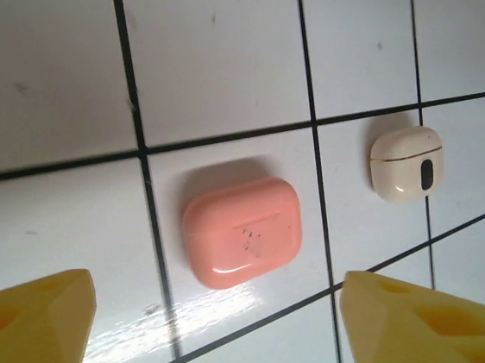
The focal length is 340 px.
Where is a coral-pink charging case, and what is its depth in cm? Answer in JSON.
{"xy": [242, 229], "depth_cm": 14.9}
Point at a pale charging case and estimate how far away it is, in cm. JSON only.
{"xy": [406, 160], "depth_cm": 19.7}
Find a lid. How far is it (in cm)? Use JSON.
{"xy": [412, 141], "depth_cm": 20.1}
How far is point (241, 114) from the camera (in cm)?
17.1
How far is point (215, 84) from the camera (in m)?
0.164
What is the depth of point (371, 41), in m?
0.212
